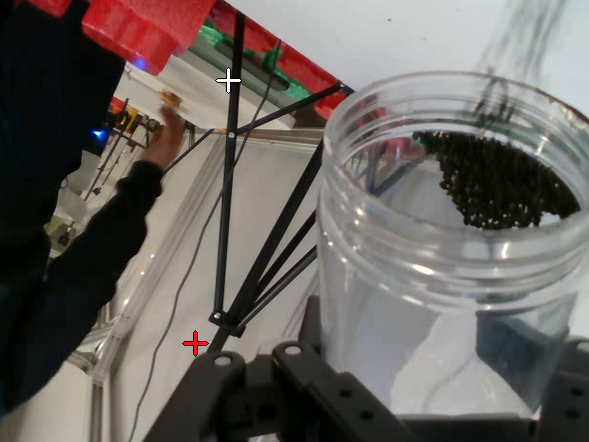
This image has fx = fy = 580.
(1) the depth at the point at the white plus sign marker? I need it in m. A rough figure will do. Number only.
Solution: 1.3
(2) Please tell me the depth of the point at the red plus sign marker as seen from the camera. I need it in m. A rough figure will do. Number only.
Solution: 2.3
